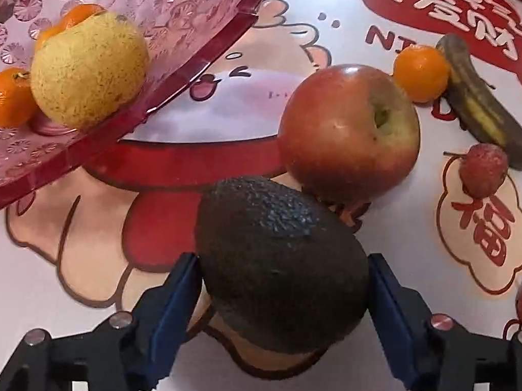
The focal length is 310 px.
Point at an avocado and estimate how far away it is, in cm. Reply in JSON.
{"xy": [279, 263], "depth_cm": 9.1}
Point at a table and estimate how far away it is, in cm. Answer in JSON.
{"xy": [25, 294], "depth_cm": 12.2}
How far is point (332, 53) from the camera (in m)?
0.22
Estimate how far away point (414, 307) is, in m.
0.08
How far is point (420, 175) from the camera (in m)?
0.17
